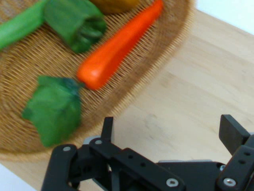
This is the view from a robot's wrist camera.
Input: What depth does the camera see the orange carrot at 119,47 at?
A: 1.029 metres B: 0.590 metres C: 1.795 metres D: 0.338 metres
Output: D
Input: What distance separates the surface at 204,14 from the camera?
A: 0.386 metres B: 0.796 metres
Output: A
Input: I'm wondering how far the orange carrot at 119,47 is from the surface at 57,30.
A: 0.061 metres B: 0.086 metres
Output: B
Input: Distance from camera to the surface at 23,152: does it exceed 0.2 metres?
A: No B: Yes
Output: B
Input: how far away is the surface at 209,33 from the camera in this shot
A: 0.223 metres B: 0.375 metres
Output: B
Input: how far is the surface at 23,152 from the surface at 204,14 in real life
A: 0.640 metres B: 0.335 metres
Output: B
Input: What distance is the surface at 57,30 from the camera at?
A: 1.585 metres B: 3.485 metres C: 0.328 metres D: 0.721 metres
Output: C
Input: distance camera the surface at 23,177
A: 0.324 metres B: 1.515 metres C: 3.278 metres D: 0.700 metres
Output: A
